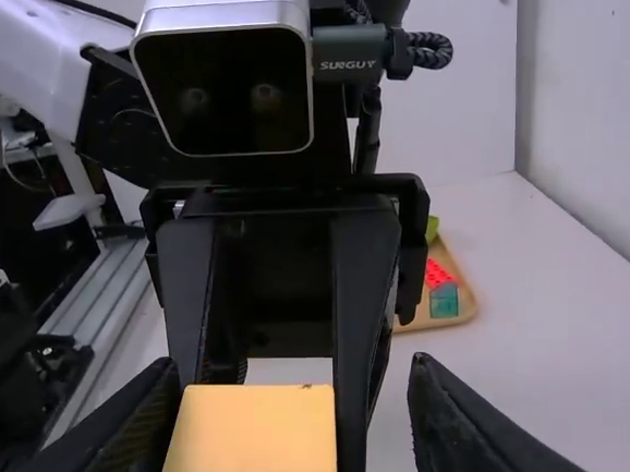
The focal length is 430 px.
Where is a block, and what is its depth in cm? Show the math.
Location: (251, 430)
Edge pixels: (173, 431), (335, 431)
Size in pixels = 335 - 173 = 162 px
Physical size ~ 3.1 cm
Depth = focal length * physical size / size in pixels = 430 * 3.1 / 162 = 8.2 cm
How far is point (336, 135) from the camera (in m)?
0.14
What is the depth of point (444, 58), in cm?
12.3
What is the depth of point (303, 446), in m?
0.08
